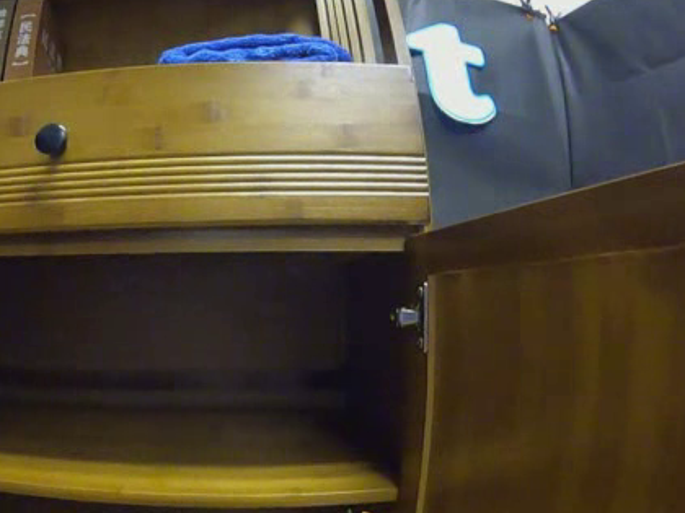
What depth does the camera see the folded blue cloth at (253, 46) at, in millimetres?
Looks like 474 mm.
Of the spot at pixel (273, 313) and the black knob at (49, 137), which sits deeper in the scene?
The spot at pixel (273, 313) is farther.
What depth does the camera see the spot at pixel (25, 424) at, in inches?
Maybe 18.5 in.
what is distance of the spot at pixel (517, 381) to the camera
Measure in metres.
I'd estimate 0.271 m.
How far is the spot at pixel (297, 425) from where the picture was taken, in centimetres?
Its depth is about 57.5 cm.
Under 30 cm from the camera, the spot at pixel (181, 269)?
No
